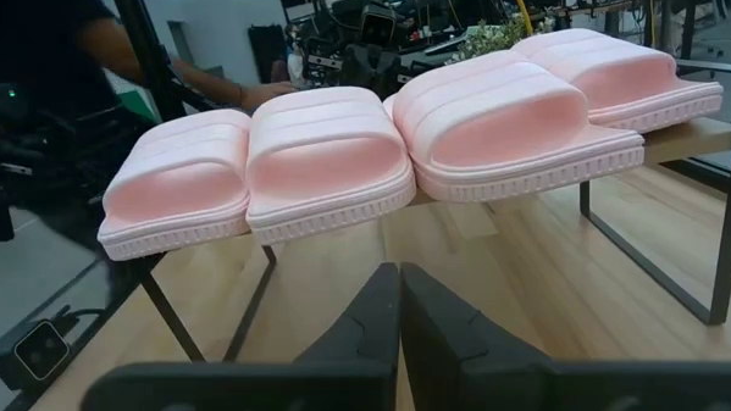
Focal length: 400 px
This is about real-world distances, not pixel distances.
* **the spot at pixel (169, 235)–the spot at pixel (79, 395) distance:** 27 cm
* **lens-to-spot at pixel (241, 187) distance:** 23 cm
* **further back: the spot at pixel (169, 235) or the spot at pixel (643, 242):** The spot at pixel (643, 242)
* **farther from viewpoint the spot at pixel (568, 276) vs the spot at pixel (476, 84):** The spot at pixel (568, 276)
